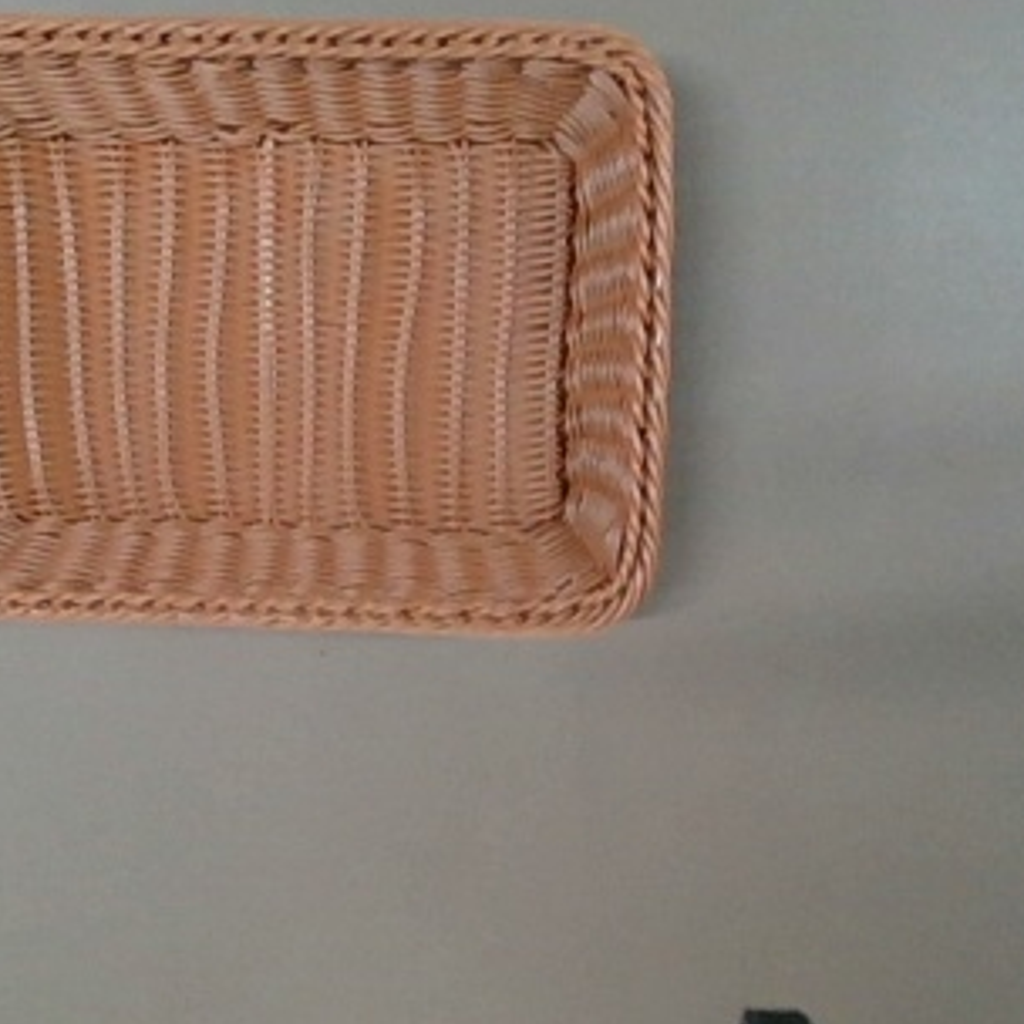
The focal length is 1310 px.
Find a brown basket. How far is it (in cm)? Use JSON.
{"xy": [244, 321], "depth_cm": 59.4}
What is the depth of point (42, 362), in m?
0.600
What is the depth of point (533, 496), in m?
0.603
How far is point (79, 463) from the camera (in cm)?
60.7
